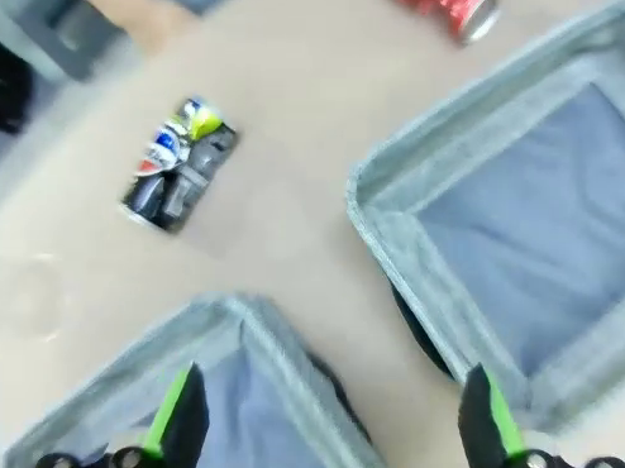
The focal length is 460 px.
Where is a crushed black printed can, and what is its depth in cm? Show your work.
Pixel: (180, 160)
Edges: (143, 219), (215, 110)
Span in pixels = √((215 − 143)² + (219 − 110)²) = 131 px
True span ≈ 10.2 cm
Depth = focal length × true span ÷ span in pixels = 460 × 10.2 ÷ 131 = 35.8 cm
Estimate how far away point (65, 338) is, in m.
0.41
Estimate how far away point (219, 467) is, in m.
0.36
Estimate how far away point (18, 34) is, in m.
1.46
